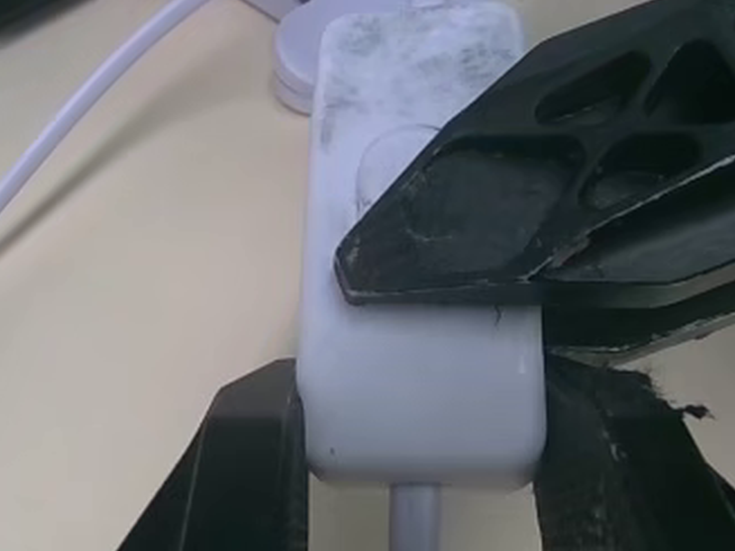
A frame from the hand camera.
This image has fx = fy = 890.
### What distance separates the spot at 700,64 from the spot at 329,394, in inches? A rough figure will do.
2 inches

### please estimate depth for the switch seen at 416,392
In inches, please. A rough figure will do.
The camera is 3 inches from the switch seen at 416,392.

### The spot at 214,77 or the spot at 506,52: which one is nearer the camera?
Closer: the spot at 506,52

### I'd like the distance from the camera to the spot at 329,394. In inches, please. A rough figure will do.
Estimated at 3 inches.

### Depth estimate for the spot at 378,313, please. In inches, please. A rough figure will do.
Its depth is about 3 inches.

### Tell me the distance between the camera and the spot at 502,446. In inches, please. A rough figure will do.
3 inches, roughly.

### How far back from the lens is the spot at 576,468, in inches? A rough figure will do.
I'd estimate 3 inches.

